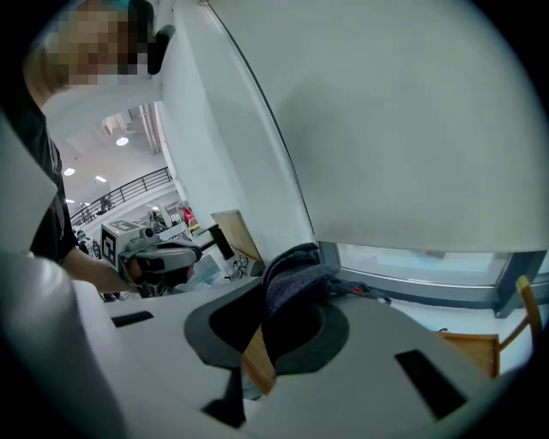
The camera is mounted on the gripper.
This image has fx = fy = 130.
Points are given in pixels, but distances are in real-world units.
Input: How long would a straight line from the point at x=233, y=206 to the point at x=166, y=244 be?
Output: 0.317 meters
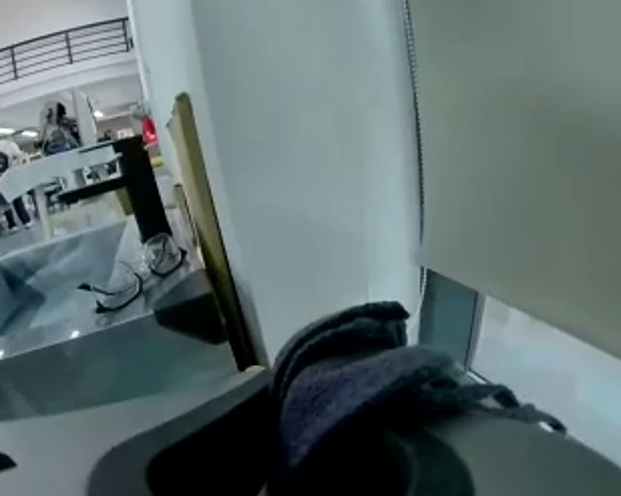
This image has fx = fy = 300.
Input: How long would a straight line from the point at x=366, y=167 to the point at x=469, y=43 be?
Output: 0.166 meters
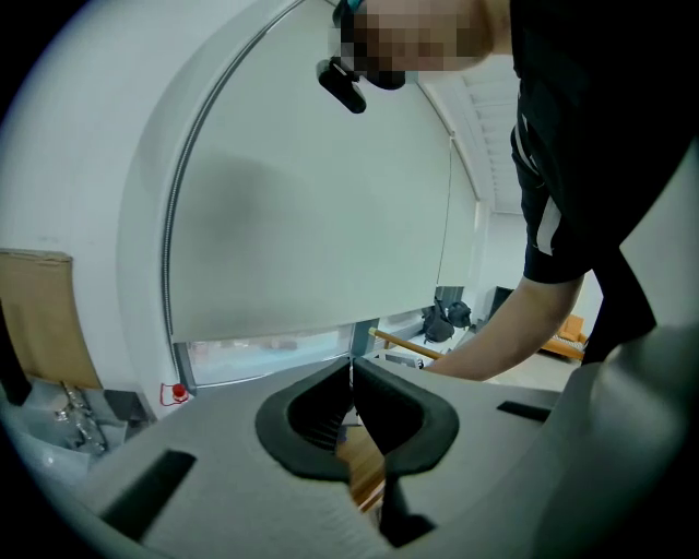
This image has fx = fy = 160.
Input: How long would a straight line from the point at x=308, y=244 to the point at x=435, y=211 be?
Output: 1.101 meters
